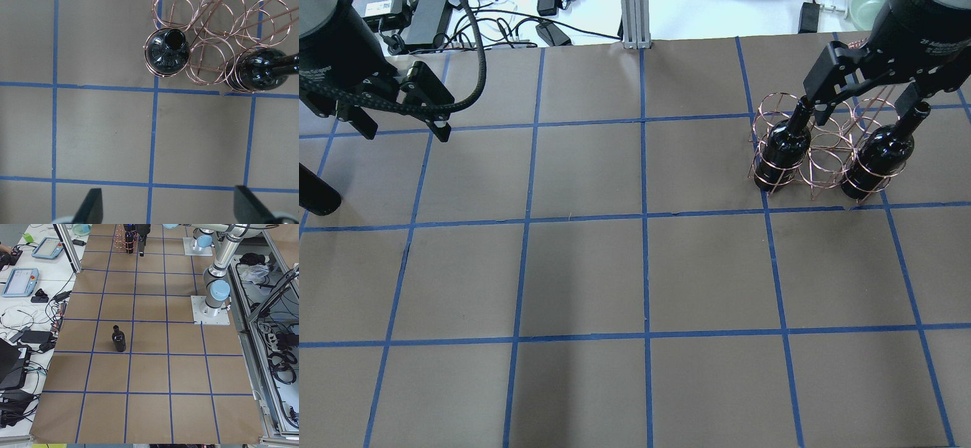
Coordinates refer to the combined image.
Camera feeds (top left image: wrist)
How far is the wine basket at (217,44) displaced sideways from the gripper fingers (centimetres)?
right: 14.4 centimetres
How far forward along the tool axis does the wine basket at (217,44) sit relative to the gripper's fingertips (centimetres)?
36.5 centimetres
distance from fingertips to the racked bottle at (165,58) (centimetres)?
22.7 centimetres
